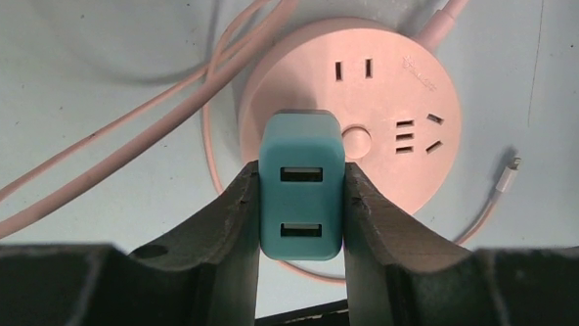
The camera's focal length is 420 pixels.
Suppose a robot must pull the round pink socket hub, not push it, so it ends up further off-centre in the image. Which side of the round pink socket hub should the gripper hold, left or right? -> right
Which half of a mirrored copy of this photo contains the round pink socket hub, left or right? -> left
